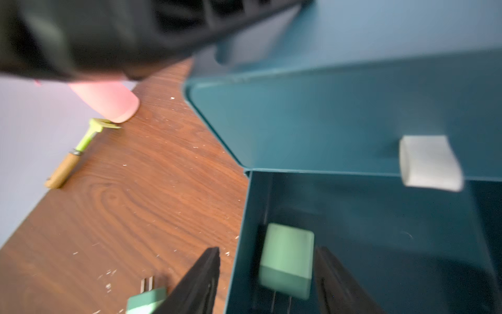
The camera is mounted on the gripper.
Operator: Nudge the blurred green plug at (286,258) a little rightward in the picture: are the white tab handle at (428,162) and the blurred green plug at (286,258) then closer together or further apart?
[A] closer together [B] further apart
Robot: [A]
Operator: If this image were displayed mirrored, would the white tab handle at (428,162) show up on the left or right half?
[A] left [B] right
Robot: [A]
